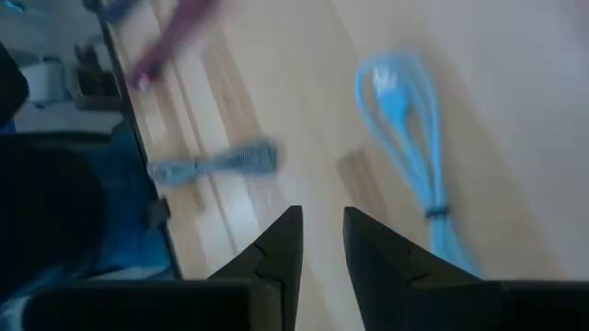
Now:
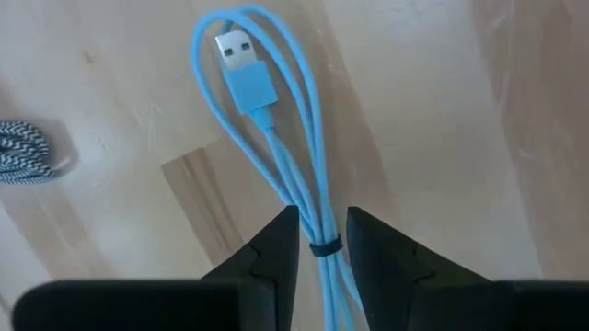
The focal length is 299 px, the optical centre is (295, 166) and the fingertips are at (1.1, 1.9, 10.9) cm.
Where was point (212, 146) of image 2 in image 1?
[369, 147]
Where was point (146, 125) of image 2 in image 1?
[327, 135]
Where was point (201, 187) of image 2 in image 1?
[359, 173]
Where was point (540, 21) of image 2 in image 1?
out of view
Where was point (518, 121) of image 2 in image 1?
out of view
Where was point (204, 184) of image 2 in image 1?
[362, 171]
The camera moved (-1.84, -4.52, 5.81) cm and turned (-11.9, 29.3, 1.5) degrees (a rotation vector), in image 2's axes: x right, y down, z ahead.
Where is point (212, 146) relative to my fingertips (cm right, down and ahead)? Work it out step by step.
Match in image 1: (369, 147)
Lens distortion: small
Corrected for the turn = (369, 147) rotated by (11.9, -29.3, -1.5) degrees = (210, 81)
Shift in y = 81 - 146 = -65 px
Pixels from centre = 81 - 166 = -85 px
Depth = (focal length * move down - pixels from centre * move ahead) / shift = (299 * (-4.52) - (-85) * 5.81) / (-65) = (-1351.48 - (-493.85)) / (-65) = -857.63 / (-65) = 13.2 cm
Right of the camera = (x - centre x) * depth / focal length = (212 - 295) * 13.2 / 299 = -3.7 cm
Down from the camera = (y - centre y) * depth / focal length = (146 - 166) * 13.2 / 299 = -0.9 cm
From the fingertips = (right, down, depth) - fingertips = (-3.7, -0.9, 13.2) - (1.1, 1.9, 10.9) = (-4.8, -2.8, 2.3) cm
Is that point where the fingertips would close? no
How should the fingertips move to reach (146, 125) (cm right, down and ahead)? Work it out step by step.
Match in image 1: (327, 135)
Lens distortion: small
Corrected for the turn = (327, 135) rotated by (11.9, -29.3, -1.5) degrees = (162, 64)
Shift in y = 64 - 125 = -61 px
Pixels from centre = 64 - 166 = -102 px
Depth = (focal length * move down - pixels from centre * move ahead) / shift = (299 * (-4.52) - (-102) * 5.81) / (-61) = (-1351.48 - (-592.62)) / (-61) = -758.86 / (-61) = 12.4 cm
Right of the camera = (x - centre x) * depth / focal length = (146 - 295) * 12.4 / 299 = -6.2 cm
Down from the camera = (y - centre y) * depth / focal length = (125 - 166) * 12.4 / 299 = -1.7 cm
From the fingertips = (right, down, depth) - fingertips = (-6.2, -1.7, 12.4) - (1.1, 1.9, 10.9) = (-7.3, -3.6, 1.5) cm
Is that point where the fingertips would close? no
